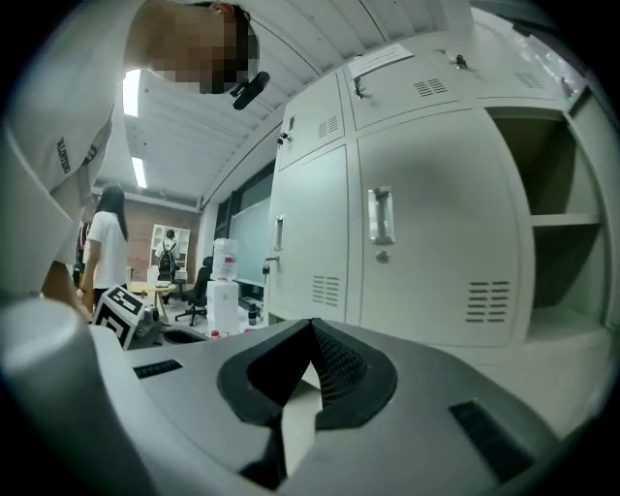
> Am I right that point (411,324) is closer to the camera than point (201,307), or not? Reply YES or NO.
YES.
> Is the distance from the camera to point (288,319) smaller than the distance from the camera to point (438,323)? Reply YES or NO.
NO.
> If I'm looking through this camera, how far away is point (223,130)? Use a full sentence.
From the lens, point (223,130) is about 1589 mm away.
